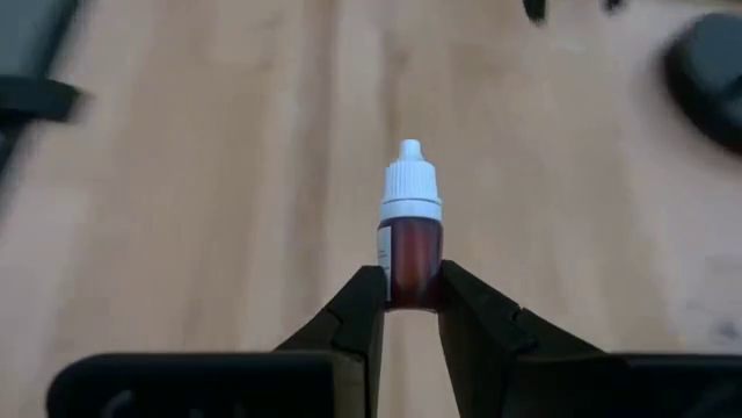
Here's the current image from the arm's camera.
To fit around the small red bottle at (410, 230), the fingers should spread 1.6 cm.
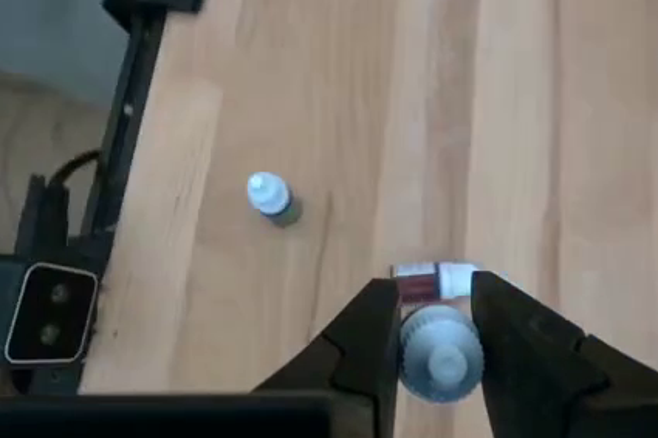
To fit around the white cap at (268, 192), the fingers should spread 1.8 cm.
